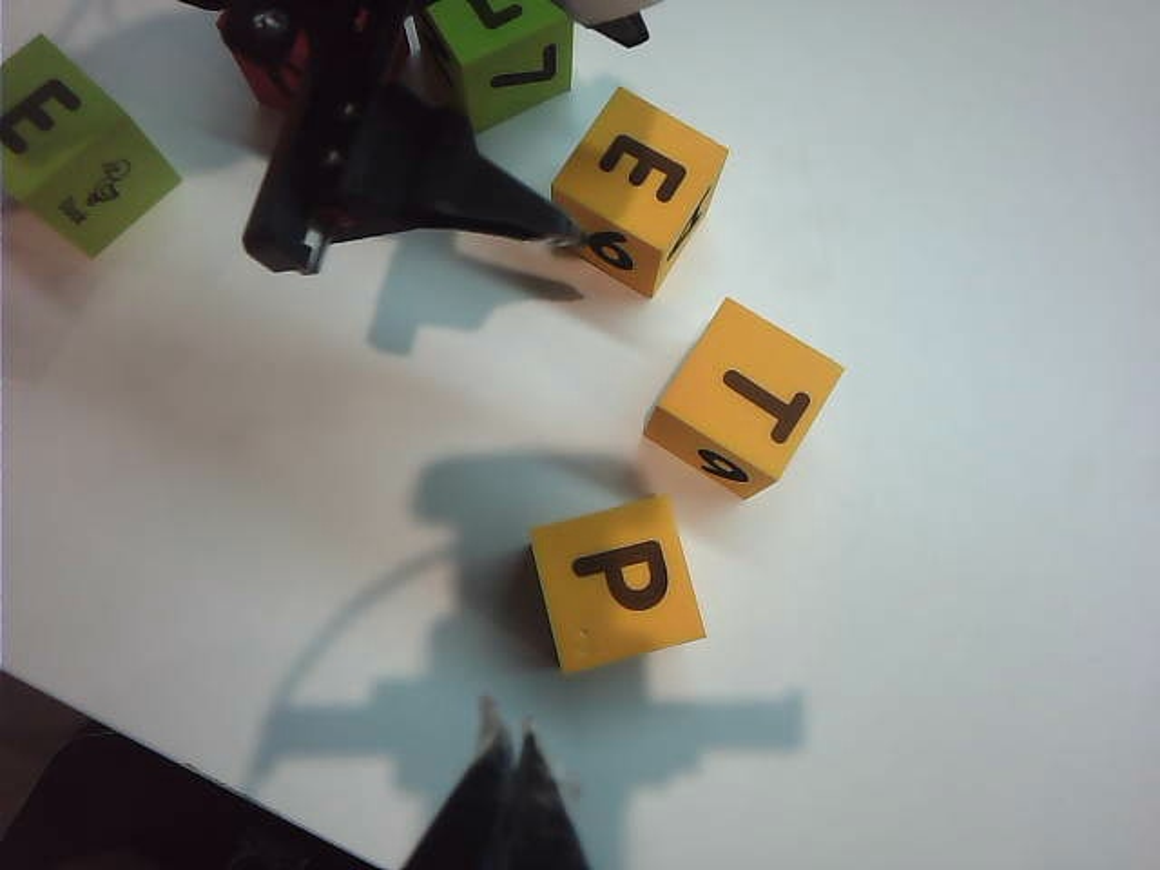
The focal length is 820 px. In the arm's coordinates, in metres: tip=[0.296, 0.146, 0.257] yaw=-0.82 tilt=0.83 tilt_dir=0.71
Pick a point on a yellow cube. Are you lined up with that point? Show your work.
Yellow cube: pixel (609, 566)
Going straight down, the gripper lands at: (541, 690)
Offset right in the picture ≈ 0.021 m
Offset up in the picture ≈ 0.042 m
Picture right, in the arm's axes = (cos(yaw), sin(yaw)) = (cos(-0.82), sin(-0.82)) = (0.682, -0.731)
Picture up, in the arm's axes = (-sin(yaw), cos(yaw)) = (0.731, 0.682)
Move = offset right × picture right + offset up × picture up = 0.021 × (0.682, -0.731) + 0.042 × (0.731, 0.682) = (0.045, 0.013) m
New position = tip + move = (0.296, 0.146) + (0.045, 0.013) = (0.341, 0.159) m
Distance to move = √(0.045² + 0.013²) = 0.047 m
Lined up (within 0.02 m)? 0.047 ≥ 0.02, so no
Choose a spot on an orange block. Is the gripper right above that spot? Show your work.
Orange block: pixel (734, 415)
Going straight down, the gripper lands at: (541, 690)
Offset right in the picture ≈ 0.065 m
Offset up in the picture ≈ 0.096 m
Picture right, in the arm's axes = (cos(yaw), sin(yaw)) = (cos(-0.82), sin(-0.82)) = (0.682, -0.731)
Picture up, in the arm's axes = (-sin(yaw), cos(yaw)) = (0.731, 0.682)
Move = offset right × picture right + offset up × picture up = 0.065 × (0.682, -0.731) + 0.096 × (0.731, 0.682) = (0.115, 0.018) m
New position = tip + move = (0.296, 0.146) + (0.115, 0.018) = (0.411, 0.164) m
Distance to move = √(0.115² + 0.018²) = 0.116 m
Lined up (within 0.02 m)? 0.116 ≥ 0.02, so no
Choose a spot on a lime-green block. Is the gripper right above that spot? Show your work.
Lime-green block: pixel (115, 180)
Going straight down, the gripper lands at: (541, 690)
Offset right in the picture ≈ -0.176 m
Offset up in the picture ≈ 0.190 m
Picture right, in the arm's axes = (cos(yaw), sin(yaw)) = (cos(-0.82), sin(-0.82)) = (0.682, -0.731)
Picture up, in the arm's axes = (-sin(yaw), cos(yaw)) = (0.731, 0.682)
Move = offset right × picture right + offset up × picture up = -0.176 × (0.682, -0.731) + 0.190 × (0.731, 0.682) = (0.019, 0.258) m
New position = tip + move = (0.296, 0.146) + (0.019, 0.258) = (0.315, 0.404) m
Distance to move = √(0.019² + 0.258²) = 0.259 m
Lined up (within 0.02 m)? 0.259 ≥ 0.02, so no
